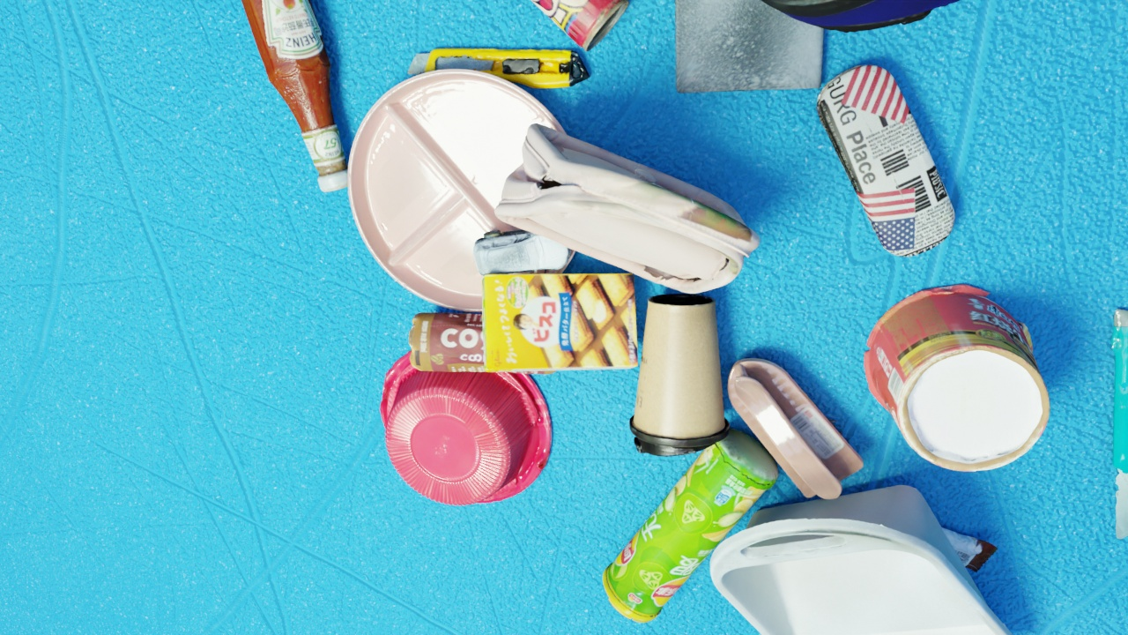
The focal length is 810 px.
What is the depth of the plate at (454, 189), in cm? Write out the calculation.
Edge pixels: (492, 74), (399, 284)
Actual size across the view ≈ 21.5 cm
Apparent size = √((492 − 399)² + (284 − 74)²) = 230 px
Distance = focal length × actual size ÷ apparent size = 810 × 21.5 ÷ 230 = 75.7 cm
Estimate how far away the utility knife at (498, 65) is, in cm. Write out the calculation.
Edge pixels: (410, 65), (587, 69)
Actual size across the view ≈ 15.8 cm
Apparent size = √((587 − 410)² + (69 − 65)²) = 177 px
Distance = focal length × actual size ÷ apparent size = 810 × 15.8 ÷ 177 = 72.3 cm
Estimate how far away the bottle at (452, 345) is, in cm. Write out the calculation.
Edge pixels: (408, 340), (484, 340)
Actual size across the view ≈ 7.3 cm
Apparent size = 484 − 408 = 76 px
Distance = focal length × actual size ÷ apparent size = 810 × 7.3 ÷ 76 = 77.8 cm
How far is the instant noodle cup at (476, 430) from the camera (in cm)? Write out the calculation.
Edge pixels: (384, 427), (551, 427)
Actual size across the view ≈ 17.3 cm
Apparent size = 551 − 384 = 167 px
Distance = focal length × actual size ÷ apparent size = 810 × 17.3 ÷ 167 = 83.9 cm
